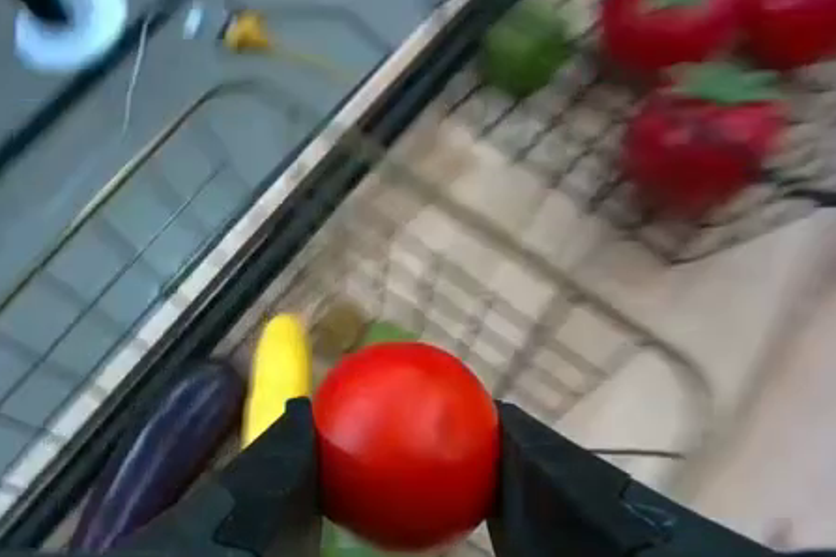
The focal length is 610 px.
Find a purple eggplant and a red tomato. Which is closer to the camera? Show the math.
Purple eggplant: at (144, 481), depth ≈ 27.9 cm
Red tomato: at (406, 419), depth ≈ 8.6 cm
Comparison: 8.6 < 27.9
Closer: red tomato
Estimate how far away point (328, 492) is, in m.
0.091
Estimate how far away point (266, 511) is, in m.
0.067
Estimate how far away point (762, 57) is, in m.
0.333
